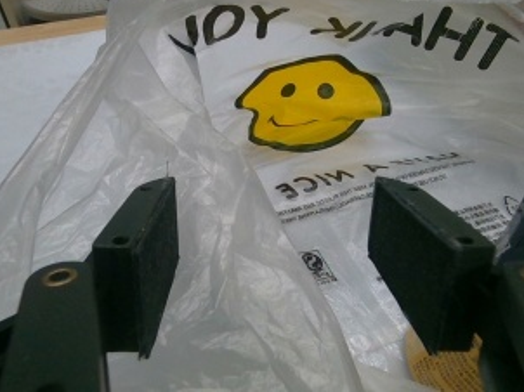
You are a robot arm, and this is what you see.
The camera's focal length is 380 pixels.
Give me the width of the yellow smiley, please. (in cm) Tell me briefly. About 6.5 cm across.
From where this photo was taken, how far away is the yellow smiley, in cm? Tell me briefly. Depth: 26.4 cm.
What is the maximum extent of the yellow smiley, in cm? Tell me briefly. Around 9.4 cm, longest side.
